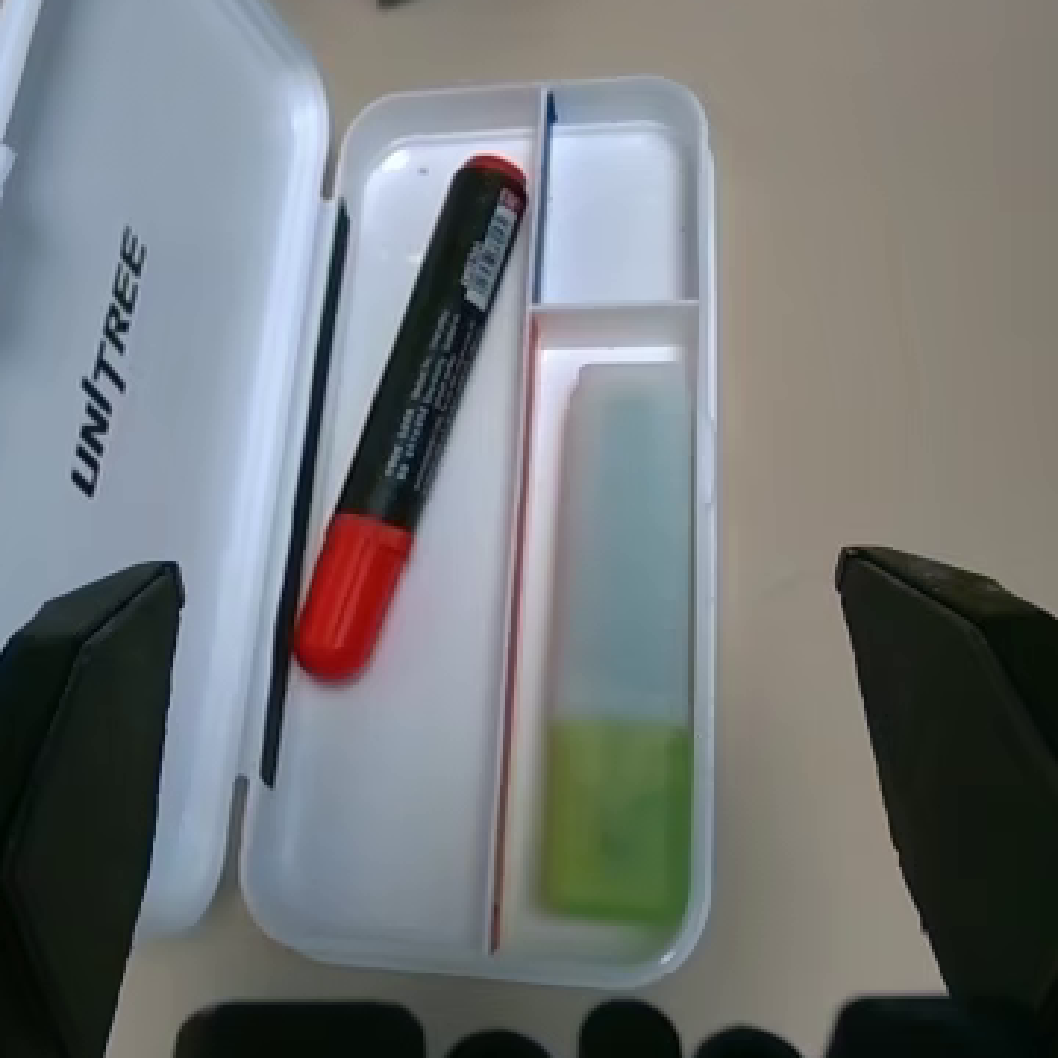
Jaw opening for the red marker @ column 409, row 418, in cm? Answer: Roughly 1.7cm.
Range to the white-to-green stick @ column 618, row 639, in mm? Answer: Roughly 227mm.
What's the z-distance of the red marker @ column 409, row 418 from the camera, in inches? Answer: Roughly 9.6in.
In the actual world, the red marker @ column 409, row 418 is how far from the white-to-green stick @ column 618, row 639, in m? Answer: Roughly 0.063m.
